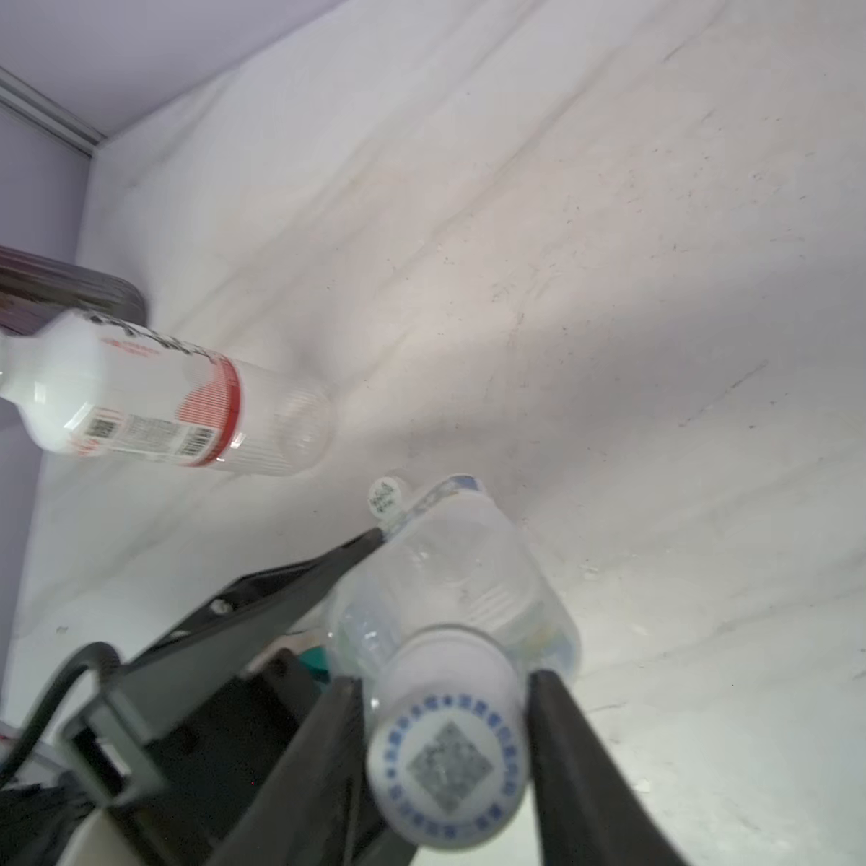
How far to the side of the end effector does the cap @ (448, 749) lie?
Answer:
0.1 cm right.
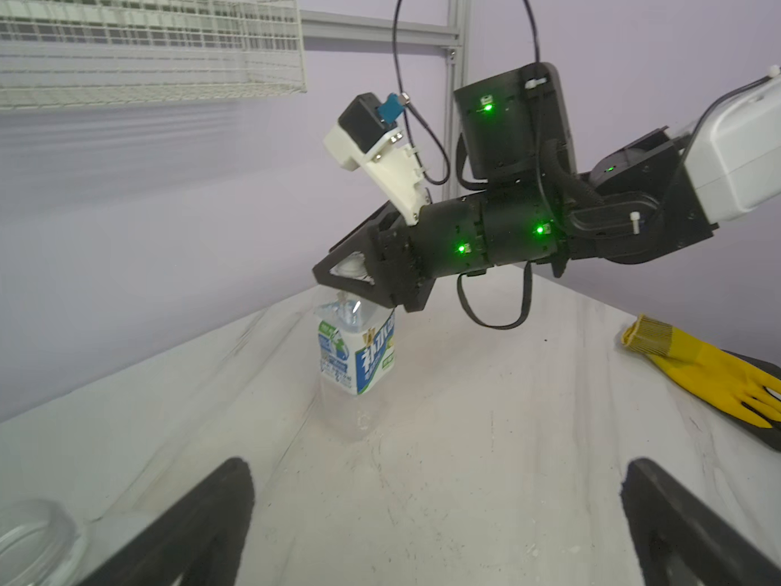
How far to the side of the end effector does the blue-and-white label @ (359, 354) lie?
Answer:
8.0 cm left.
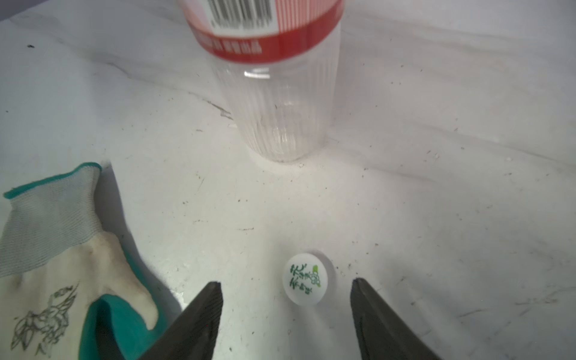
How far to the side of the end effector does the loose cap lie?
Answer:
1.2 cm right.
